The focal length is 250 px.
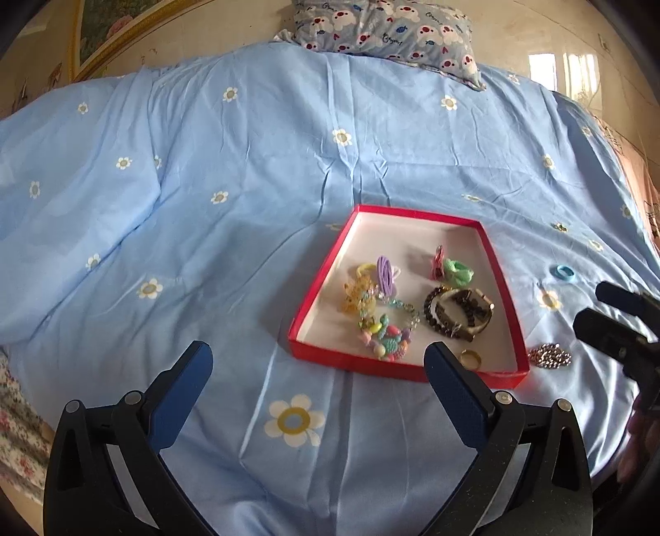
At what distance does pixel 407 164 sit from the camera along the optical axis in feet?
1.758

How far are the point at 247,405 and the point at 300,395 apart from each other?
46mm

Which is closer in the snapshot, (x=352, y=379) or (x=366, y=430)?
(x=366, y=430)

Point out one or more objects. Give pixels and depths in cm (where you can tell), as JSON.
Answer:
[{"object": "gold ring", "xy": [470, 365]}, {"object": "red tray", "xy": [322, 280], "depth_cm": 27.4}, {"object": "blue hair band", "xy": [563, 275]}, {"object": "silver chain", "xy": [549, 356]}]

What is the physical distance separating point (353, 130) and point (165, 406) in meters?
0.619

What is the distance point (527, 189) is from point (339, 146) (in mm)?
485

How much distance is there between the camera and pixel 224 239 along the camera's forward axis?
42.7 centimetres

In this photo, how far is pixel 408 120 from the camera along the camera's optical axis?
52.6 centimetres

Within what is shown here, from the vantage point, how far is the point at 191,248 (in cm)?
42.1

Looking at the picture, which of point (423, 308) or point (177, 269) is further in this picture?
point (177, 269)

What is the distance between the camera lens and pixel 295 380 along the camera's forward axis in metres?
0.201

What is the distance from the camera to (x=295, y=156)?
55.7cm

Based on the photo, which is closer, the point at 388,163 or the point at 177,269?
the point at 177,269

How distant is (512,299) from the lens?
0.675ft

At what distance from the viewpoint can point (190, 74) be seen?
53.3 cm

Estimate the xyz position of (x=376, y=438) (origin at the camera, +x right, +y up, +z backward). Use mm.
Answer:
(42, -120, -150)

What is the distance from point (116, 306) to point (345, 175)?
1.745 ft

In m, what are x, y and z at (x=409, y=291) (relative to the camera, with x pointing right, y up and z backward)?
(0.103, -0.023, -0.275)
